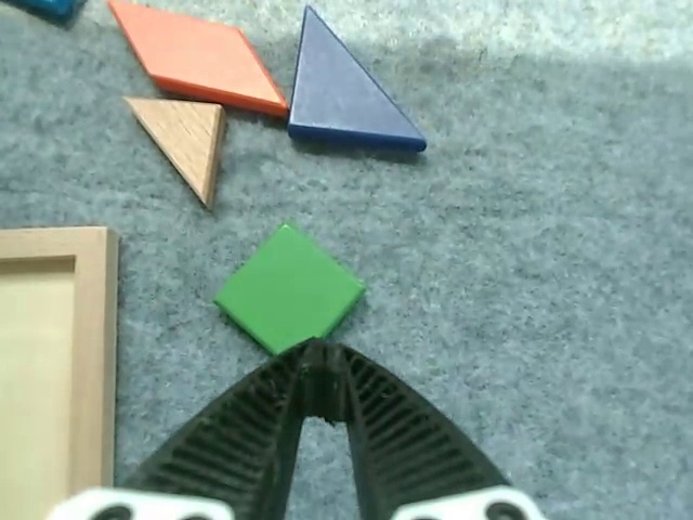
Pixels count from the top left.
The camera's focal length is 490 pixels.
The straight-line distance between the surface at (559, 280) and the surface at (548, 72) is 7.8 centimeters.
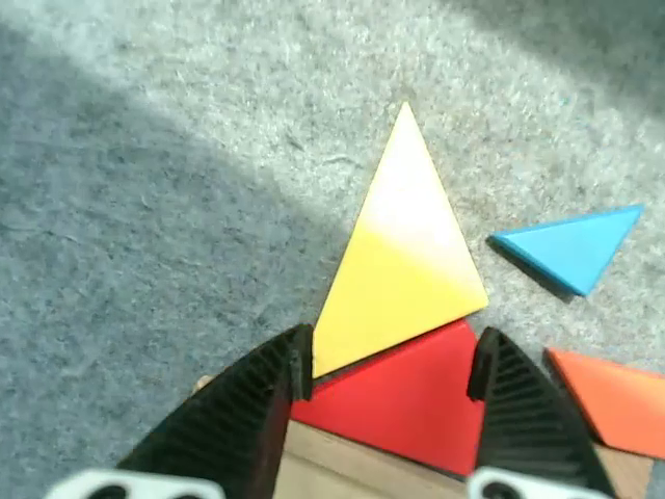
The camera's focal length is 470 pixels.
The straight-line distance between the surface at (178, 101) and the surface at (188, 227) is 4.2 centimeters.
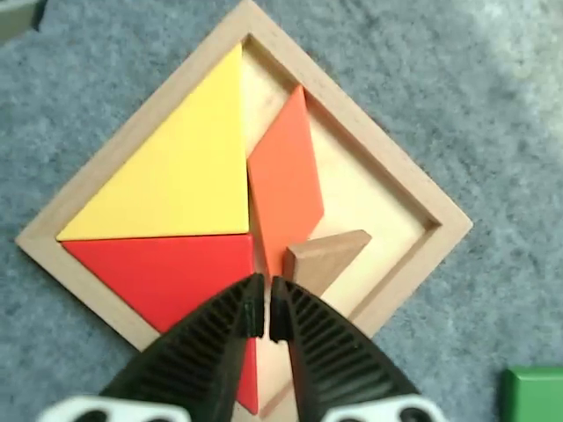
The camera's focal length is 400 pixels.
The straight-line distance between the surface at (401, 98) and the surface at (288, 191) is 6.0 centimeters.
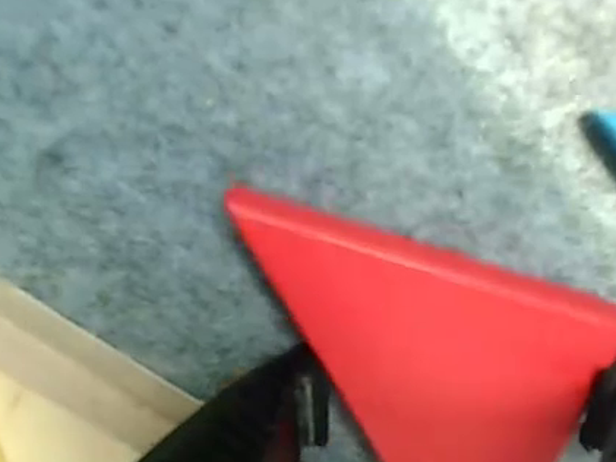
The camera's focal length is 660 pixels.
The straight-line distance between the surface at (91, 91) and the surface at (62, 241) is 2.7 centimeters.
